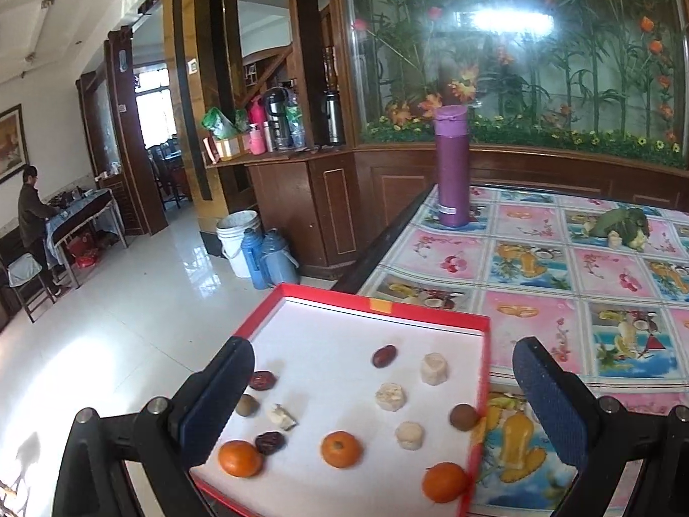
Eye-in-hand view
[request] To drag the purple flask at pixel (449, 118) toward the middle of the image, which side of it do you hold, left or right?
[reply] left
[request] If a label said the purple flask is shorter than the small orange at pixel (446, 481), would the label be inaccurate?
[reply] yes
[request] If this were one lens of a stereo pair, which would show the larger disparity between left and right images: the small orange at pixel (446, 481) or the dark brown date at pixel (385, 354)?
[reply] the small orange
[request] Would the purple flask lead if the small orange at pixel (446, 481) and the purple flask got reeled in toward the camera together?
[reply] no
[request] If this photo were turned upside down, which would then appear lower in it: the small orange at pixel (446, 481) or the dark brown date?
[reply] the dark brown date
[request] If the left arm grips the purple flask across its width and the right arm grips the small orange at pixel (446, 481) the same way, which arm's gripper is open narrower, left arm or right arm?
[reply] right arm
